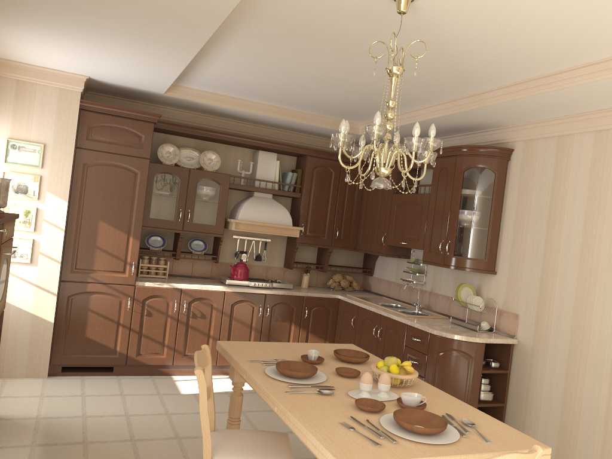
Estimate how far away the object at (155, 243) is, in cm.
514.0
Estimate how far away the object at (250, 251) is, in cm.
563.8
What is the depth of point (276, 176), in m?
5.582
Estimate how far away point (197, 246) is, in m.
5.268
